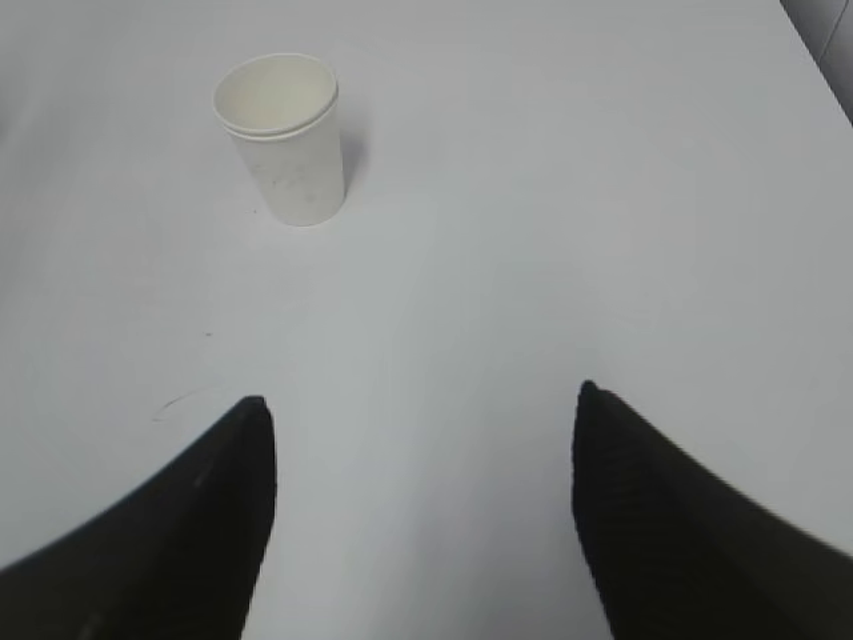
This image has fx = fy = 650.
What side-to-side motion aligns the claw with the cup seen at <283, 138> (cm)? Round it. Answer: left: 7
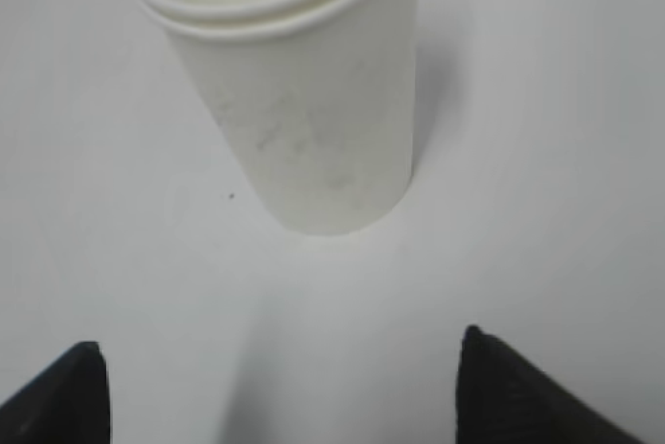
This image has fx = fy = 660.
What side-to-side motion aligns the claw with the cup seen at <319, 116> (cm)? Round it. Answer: right: 1
